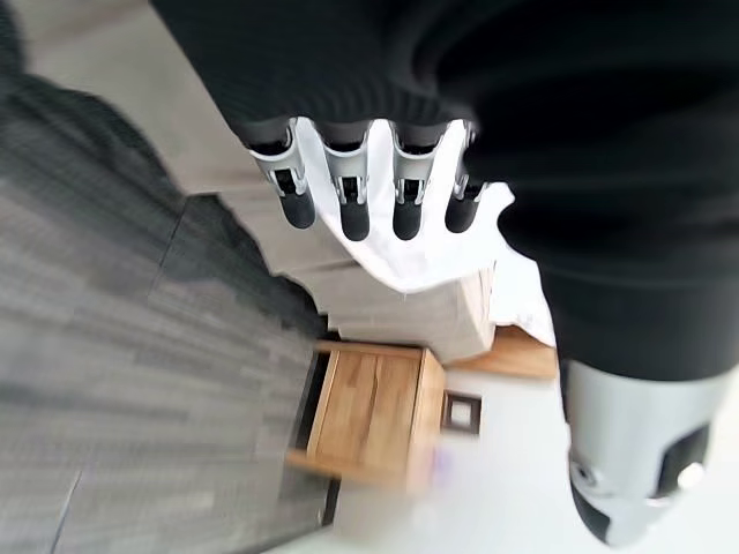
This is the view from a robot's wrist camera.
Camera-wise, point (x=512, y=311) or point (x=112, y=164), which is closer?
Answer: Point (x=112, y=164)
the depth at point (x=116, y=64)? Don't use digits.
Answer: Thirty-three centimetres
Which of these is closer to the viewer: point (x=216, y=119) or point (x=196, y=350)?
Answer: Point (x=216, y=119)
Of the two, point (x=601, y=455) and point (x=252, y=127), which one is farther back?
Answer: Point (x=252, y=127)
Measure point (x=252, y=127) to point (x=601, y=455), straight line. Don't use digits.
Answer: Eleven centimetres
